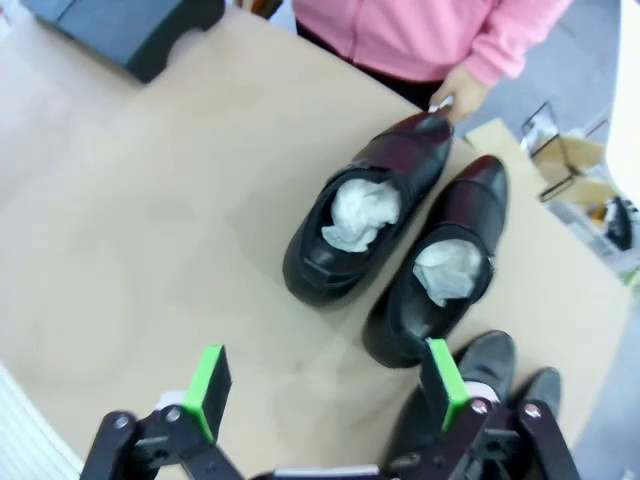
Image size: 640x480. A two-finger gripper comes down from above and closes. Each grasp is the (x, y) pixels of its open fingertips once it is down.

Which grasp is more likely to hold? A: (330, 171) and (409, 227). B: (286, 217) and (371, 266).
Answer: A

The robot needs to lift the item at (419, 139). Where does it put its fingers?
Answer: [[327, 173], [410, 223]]

